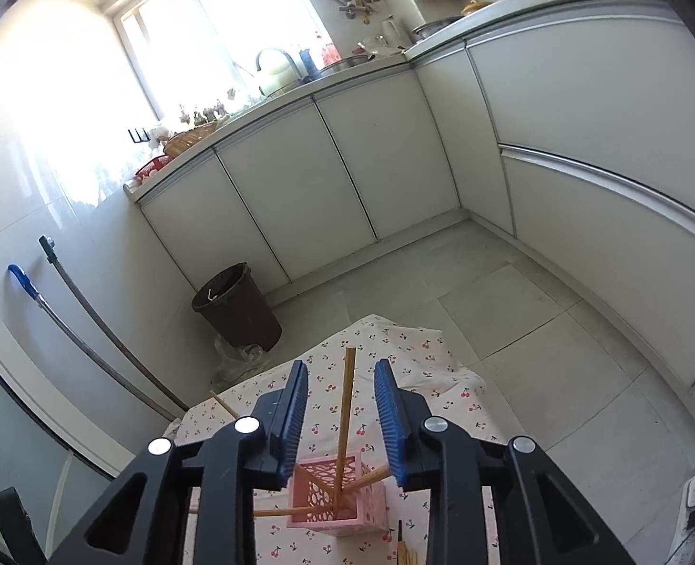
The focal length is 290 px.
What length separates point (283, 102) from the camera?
869 mm

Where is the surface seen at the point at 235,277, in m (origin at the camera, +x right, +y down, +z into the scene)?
(-0.440, -0.022, 1.097)

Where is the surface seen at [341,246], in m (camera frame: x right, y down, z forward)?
(-0.026, -0.147, 1.189)

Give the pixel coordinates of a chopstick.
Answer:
(347, 412)

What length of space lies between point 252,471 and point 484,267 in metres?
1.013

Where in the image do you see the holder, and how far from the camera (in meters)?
[342,503], 0.235 meters

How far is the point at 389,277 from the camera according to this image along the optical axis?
3.696 feet

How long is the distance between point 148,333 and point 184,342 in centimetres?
17.9

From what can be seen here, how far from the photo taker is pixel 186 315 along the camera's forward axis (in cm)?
102.0

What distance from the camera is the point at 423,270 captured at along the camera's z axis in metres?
1.074

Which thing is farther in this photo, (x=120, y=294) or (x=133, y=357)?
(x=120, y=294)

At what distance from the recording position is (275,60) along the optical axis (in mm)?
1076

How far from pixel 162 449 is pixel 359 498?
0.215 m

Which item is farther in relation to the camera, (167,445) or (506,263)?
(506,263)

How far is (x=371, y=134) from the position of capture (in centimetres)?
98.3

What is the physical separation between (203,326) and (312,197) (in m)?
0.681

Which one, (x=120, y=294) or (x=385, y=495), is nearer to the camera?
(x=385, y=495)

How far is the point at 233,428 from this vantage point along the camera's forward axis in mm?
72

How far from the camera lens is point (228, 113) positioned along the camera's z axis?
1319 mm
